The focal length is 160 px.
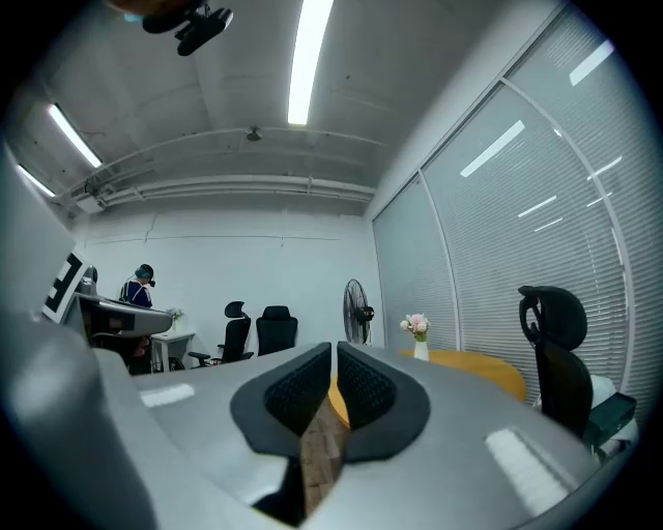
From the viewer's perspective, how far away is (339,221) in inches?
108.76

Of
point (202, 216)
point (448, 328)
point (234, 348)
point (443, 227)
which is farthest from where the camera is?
point (202, 216)

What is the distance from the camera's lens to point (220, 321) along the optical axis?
1860mm

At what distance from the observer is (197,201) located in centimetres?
222.6

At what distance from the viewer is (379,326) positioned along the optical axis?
2.143m

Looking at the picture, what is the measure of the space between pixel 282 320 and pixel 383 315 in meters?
1.399

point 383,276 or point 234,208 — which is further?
point 234,208

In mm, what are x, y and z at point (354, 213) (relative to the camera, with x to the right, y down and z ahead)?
(461, -954, 2889)

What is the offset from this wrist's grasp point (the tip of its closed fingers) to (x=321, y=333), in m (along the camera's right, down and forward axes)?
(-0.119, 0.943, 2.017)

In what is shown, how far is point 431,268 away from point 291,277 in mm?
1792

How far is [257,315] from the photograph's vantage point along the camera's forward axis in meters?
2.004

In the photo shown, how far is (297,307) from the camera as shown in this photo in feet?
7.074

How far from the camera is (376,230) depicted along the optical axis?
2403 millimetres

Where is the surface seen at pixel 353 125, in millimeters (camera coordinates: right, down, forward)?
(372, -2209, 2020)

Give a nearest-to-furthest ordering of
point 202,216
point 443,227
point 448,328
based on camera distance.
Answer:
point 448,328, point 443,227, point 202,216

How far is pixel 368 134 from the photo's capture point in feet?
7.026

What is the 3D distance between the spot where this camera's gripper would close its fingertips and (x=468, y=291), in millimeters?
1366

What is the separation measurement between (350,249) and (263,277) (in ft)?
4.753

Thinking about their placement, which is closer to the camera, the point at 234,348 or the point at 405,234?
the point at 234,348

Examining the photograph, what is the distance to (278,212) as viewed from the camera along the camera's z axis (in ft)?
8.322

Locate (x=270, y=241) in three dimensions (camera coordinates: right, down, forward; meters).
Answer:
(-0.931, -0.347, 2.356)

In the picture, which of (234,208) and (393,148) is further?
(234,208)

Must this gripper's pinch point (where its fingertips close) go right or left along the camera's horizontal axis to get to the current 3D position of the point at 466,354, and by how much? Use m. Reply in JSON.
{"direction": "right", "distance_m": 0.952}

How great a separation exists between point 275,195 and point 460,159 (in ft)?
8.898

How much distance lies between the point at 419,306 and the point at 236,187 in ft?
9.282

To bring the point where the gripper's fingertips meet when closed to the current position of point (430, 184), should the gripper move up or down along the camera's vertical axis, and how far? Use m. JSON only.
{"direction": "up", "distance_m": 0.845}

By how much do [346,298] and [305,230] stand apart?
130.0cm
